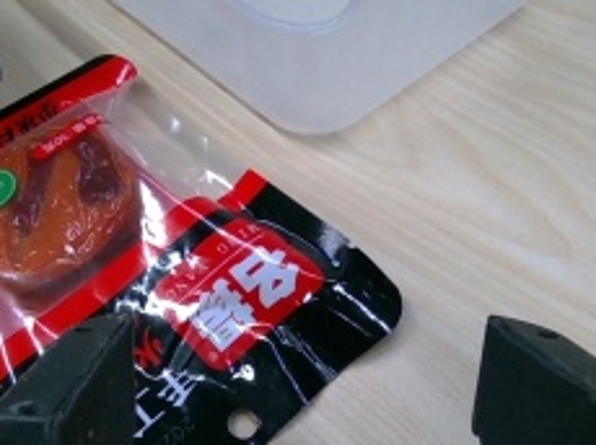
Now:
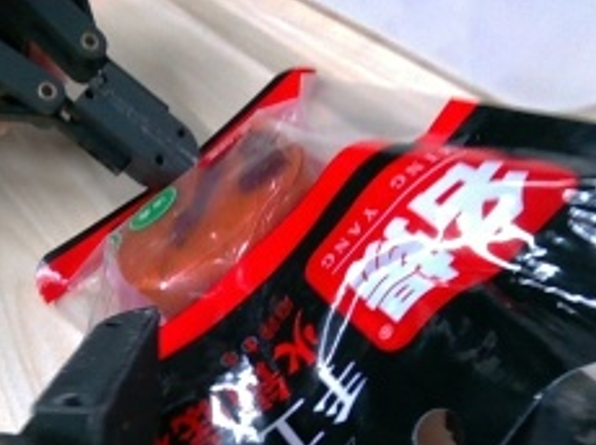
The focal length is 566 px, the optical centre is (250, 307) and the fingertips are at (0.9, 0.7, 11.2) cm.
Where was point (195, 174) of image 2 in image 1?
[25, 158]
